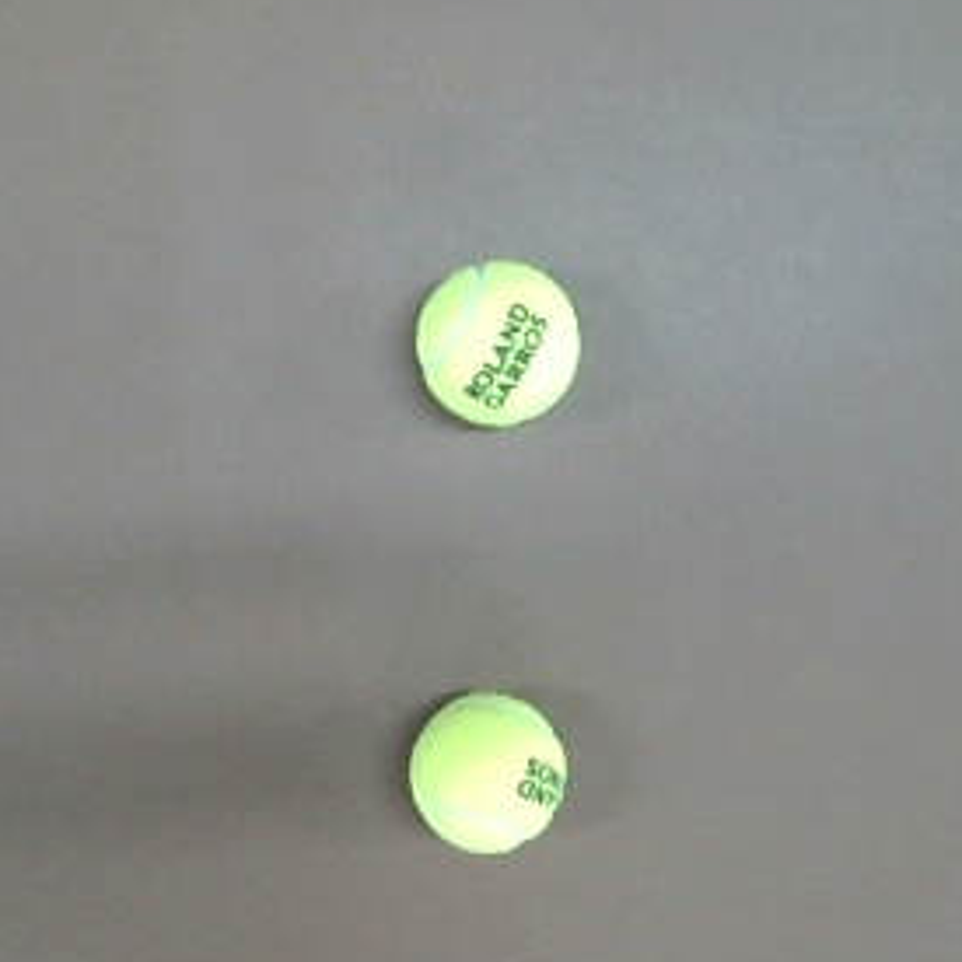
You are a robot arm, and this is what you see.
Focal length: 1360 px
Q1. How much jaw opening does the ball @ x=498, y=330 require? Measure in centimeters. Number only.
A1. 6.6

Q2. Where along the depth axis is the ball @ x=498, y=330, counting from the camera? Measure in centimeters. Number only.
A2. 54.3

